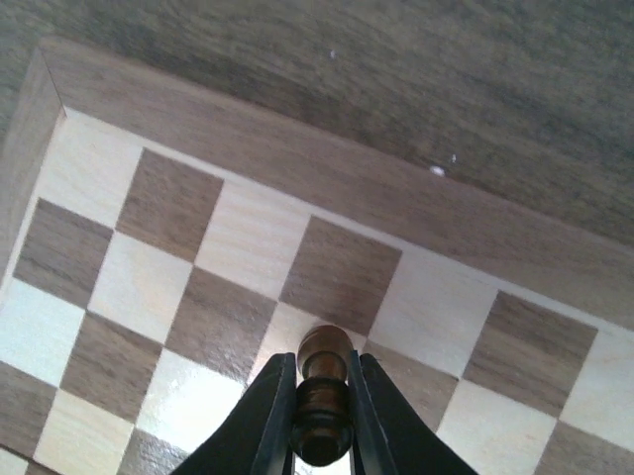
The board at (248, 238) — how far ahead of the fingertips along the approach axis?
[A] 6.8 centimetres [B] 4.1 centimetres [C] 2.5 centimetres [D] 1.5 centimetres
B
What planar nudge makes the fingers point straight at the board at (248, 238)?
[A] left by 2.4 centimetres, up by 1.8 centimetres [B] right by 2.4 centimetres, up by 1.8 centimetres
A
